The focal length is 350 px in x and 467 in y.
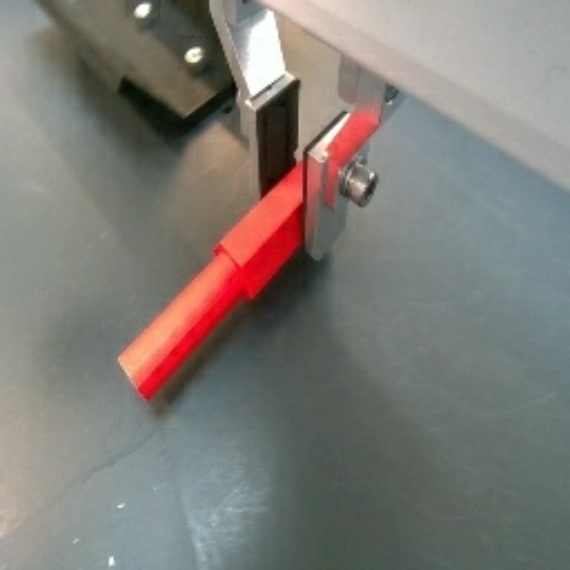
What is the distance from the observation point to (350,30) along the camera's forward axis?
72 mm

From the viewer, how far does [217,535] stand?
11.3 cm

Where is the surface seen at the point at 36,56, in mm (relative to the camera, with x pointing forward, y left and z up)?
(212, 149, 105)

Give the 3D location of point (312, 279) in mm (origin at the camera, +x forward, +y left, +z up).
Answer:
(154, -15, 2)

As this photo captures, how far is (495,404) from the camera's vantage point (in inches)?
5.24

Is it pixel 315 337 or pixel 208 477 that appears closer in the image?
pixel 208 477

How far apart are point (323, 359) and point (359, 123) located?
6.8 centimetres

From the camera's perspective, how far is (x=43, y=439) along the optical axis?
124mm

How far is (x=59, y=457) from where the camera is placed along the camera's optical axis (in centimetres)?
12.1

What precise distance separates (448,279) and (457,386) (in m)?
0.038

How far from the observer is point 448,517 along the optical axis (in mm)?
117

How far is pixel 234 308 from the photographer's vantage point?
14.7 centimetres

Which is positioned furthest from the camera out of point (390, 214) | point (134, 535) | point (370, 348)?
point (390, 214)

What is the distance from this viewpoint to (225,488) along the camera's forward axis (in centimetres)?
11.9

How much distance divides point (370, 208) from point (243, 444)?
10.3 centimetres

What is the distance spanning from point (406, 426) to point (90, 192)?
164mm

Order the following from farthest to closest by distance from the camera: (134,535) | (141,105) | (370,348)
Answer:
(141,105) → (370,348) → (134,535)

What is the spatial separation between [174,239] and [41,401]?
0.071 metres

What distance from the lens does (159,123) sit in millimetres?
191

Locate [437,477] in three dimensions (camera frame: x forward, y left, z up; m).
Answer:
(0.122, -0.056, -0.051)

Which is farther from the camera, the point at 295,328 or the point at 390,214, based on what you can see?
the point at 390,214

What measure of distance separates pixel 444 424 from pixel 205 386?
91 mm

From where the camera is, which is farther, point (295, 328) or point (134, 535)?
point (295, 328)
